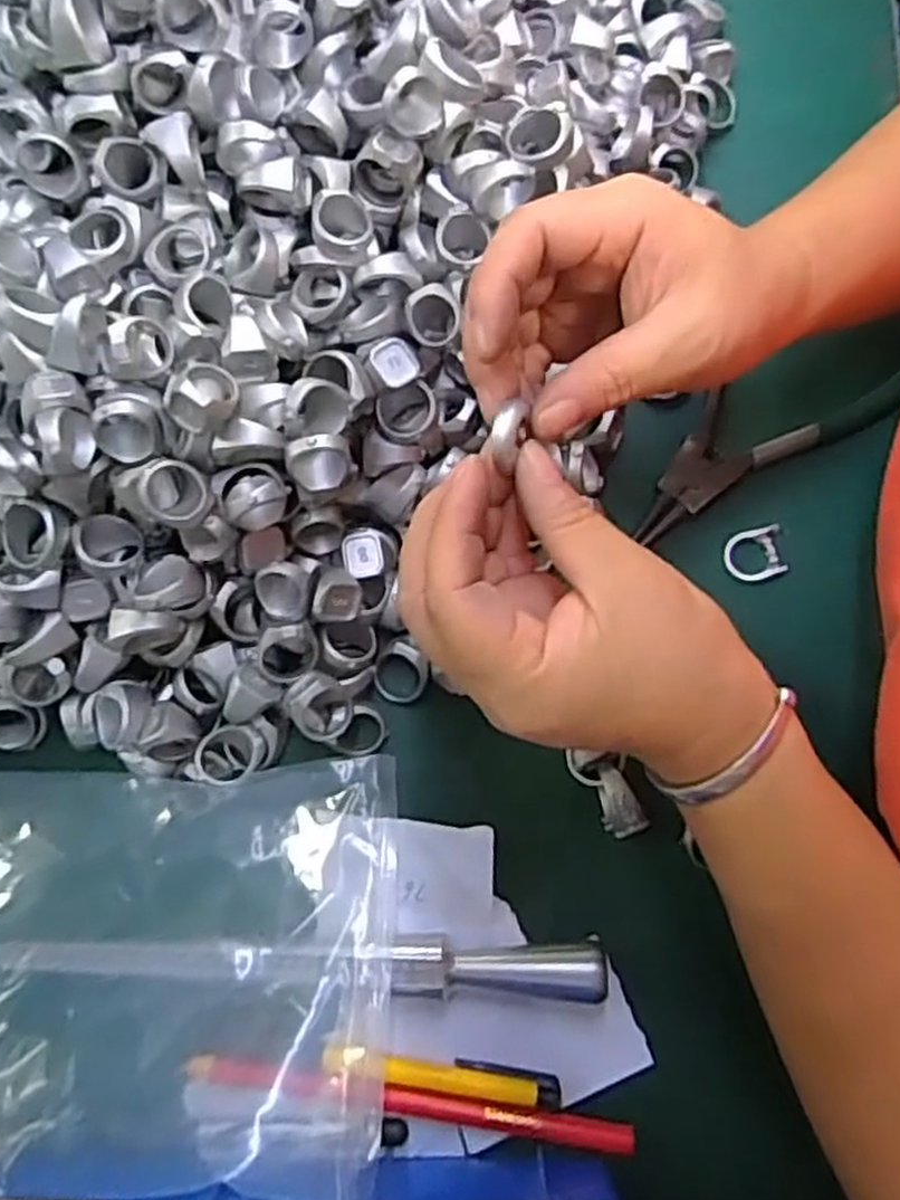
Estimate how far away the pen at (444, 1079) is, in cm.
31.4
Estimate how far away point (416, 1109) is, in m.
0.303
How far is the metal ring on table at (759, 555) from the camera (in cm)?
36.3
